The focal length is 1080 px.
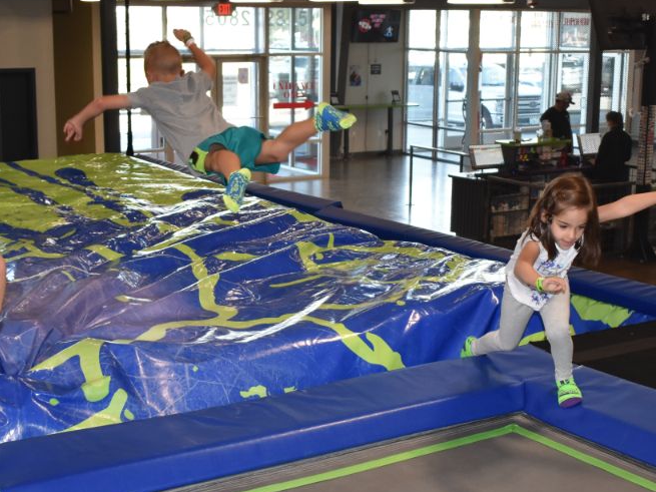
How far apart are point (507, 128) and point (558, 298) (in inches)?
527

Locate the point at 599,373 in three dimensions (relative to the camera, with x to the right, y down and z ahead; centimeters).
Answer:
(88, 41, 349)

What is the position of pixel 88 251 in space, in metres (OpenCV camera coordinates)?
(-1.06, 0.02, 4.82)

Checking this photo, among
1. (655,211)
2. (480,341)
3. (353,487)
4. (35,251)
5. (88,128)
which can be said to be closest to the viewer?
(353,487)

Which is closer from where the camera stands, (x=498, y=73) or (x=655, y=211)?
(x=655, y=211)

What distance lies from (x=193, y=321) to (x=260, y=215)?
1611mm

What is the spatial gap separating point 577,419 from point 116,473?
136cm

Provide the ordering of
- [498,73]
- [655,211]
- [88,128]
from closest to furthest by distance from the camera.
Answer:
1. [655,211]
2. [88,128]
3. [498,73]

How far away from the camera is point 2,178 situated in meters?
6.80

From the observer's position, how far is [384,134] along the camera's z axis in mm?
16909

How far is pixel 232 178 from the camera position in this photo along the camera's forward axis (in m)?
4.77

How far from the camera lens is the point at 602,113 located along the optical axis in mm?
18092

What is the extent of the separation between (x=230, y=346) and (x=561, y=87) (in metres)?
14.4

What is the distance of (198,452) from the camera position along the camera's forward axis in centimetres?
291

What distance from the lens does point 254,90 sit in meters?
13.8

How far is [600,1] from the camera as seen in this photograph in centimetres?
848

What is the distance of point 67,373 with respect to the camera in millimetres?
3460

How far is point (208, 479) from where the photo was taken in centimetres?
293

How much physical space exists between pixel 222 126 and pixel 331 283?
50.1 inches

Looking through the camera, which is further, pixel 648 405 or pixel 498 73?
pixel 498 73

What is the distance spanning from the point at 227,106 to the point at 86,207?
8.13 m

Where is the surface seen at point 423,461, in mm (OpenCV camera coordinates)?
(270, 611, 3066)

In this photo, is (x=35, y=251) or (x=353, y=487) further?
(x=35, y=251)
